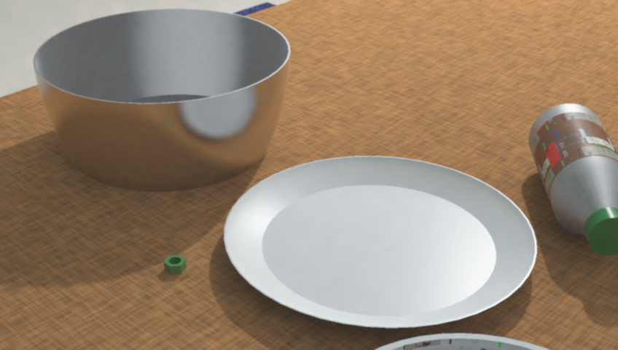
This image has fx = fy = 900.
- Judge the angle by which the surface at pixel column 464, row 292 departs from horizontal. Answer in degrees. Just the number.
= 0
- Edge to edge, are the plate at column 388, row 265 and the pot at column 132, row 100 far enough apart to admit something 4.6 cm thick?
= no
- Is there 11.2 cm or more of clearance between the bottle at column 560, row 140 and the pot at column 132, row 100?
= yes
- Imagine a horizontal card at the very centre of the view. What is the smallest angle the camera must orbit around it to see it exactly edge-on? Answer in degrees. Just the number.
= 29
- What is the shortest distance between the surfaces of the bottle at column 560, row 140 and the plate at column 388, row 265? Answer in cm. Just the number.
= 2.0
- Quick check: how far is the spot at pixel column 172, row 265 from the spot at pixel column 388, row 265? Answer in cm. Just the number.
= 14.5
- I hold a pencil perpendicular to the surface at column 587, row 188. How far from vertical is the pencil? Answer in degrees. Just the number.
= 42
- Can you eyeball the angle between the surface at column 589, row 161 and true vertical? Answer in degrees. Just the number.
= 77
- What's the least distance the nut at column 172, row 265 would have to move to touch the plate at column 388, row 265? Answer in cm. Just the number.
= 2.8
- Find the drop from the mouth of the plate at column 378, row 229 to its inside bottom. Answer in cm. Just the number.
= 1.2
